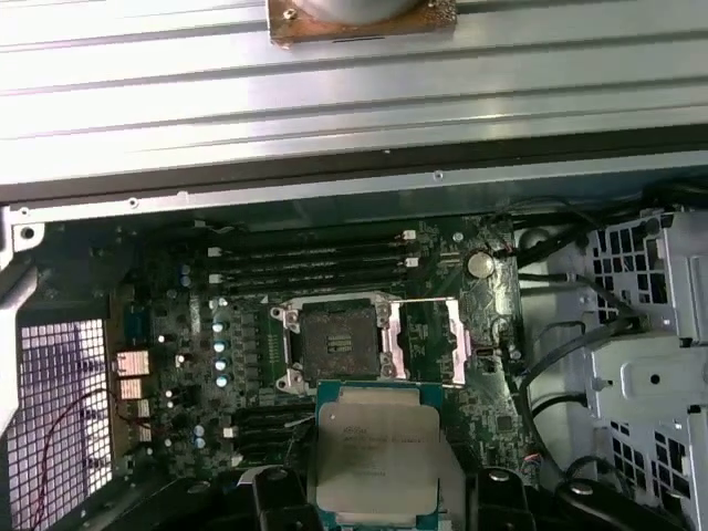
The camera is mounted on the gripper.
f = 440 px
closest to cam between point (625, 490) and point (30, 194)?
point (30, 194)

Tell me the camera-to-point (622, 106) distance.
368 mm

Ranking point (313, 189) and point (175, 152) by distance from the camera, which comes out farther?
point (175, 152)

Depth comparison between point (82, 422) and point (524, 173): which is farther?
point (82, 422)

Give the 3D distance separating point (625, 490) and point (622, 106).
307 mm

